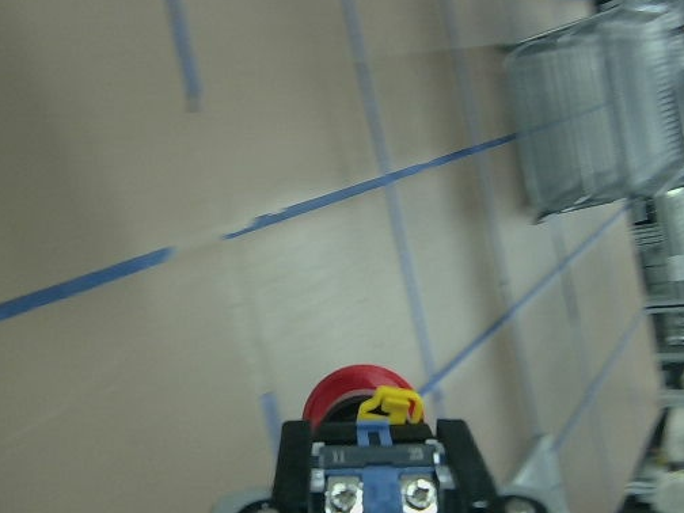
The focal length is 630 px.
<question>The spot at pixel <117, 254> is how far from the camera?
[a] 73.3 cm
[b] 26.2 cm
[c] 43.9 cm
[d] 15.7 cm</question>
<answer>[c] 43.9 cm</answer>
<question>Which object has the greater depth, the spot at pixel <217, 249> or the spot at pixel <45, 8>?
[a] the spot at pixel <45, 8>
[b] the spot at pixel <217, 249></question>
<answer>[b] the spot at pixel <217, 249></answer>
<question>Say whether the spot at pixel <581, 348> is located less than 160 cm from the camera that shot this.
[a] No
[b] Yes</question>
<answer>[b] Yes</answer>
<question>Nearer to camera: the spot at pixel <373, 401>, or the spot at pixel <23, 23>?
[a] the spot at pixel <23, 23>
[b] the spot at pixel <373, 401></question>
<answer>[b] the spot at pixel <373, 401></answer>
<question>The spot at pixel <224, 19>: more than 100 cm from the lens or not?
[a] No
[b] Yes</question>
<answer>[a] No</answer>
